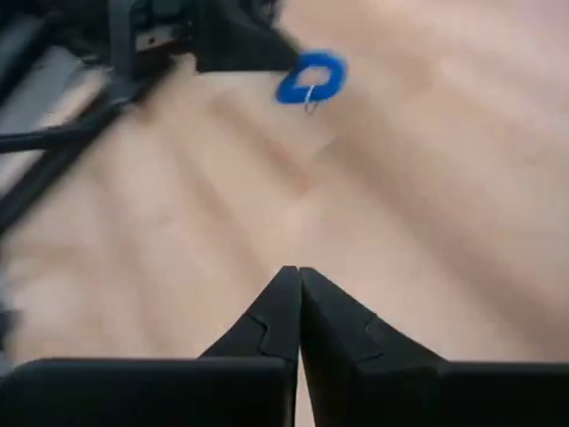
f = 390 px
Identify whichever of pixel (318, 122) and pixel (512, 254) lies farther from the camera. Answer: pixel (318, 122)
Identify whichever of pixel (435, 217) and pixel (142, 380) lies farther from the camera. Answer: pixel (435, 217)
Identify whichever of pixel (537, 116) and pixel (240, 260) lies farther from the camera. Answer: pixel (240, 260)
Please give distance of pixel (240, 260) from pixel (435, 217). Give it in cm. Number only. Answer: 17.6
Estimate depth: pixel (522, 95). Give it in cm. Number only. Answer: 30.8
